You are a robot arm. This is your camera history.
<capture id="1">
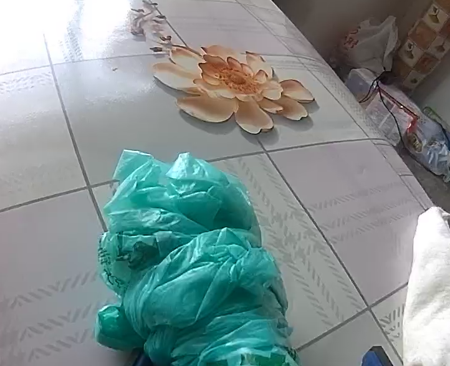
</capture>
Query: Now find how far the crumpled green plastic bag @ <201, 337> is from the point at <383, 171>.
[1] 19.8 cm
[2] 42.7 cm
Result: [1] 19.8 cm
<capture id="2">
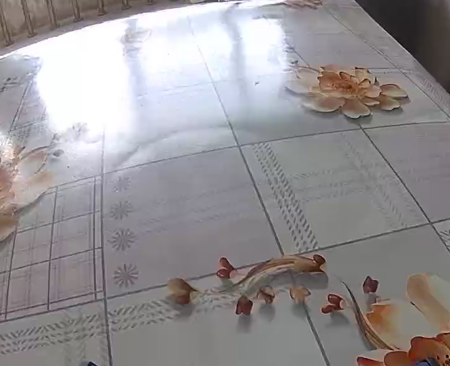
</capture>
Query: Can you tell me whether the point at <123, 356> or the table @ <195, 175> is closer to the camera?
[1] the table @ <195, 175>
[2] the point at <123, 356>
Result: [2] the point at <123, 356>
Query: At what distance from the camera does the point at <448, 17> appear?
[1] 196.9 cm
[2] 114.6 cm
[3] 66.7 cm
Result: [2] 114.6 cm
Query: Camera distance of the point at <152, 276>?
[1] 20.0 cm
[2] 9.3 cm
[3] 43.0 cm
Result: [1] 20.0 cm
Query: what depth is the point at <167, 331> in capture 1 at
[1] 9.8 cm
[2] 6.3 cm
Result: [1] 9.8 cm
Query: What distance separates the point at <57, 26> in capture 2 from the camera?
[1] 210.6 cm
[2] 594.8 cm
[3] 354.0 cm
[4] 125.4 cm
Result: [1] 210.6 cm
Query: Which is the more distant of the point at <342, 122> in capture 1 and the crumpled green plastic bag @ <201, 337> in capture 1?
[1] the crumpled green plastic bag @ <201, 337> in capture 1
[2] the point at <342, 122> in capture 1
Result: [2] the point at <342, 122> in capture 1
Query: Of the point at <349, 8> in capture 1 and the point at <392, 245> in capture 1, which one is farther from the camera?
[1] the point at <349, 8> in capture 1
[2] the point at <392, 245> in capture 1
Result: [1] the point at <349, 8> in capture 1
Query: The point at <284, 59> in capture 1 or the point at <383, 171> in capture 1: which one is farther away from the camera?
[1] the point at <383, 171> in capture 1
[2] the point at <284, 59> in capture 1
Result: [2] the point at <284, 59> in capture 1
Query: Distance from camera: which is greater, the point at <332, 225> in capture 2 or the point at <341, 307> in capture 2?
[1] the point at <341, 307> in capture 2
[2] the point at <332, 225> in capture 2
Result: [2] the point at <332, 225> in capture 2
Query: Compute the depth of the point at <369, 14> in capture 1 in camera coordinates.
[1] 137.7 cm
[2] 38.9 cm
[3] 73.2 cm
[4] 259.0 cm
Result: [1] 137.7 cm
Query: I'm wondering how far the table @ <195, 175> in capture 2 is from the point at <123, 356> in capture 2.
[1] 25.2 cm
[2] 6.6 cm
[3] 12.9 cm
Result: [3] 12.9 cm
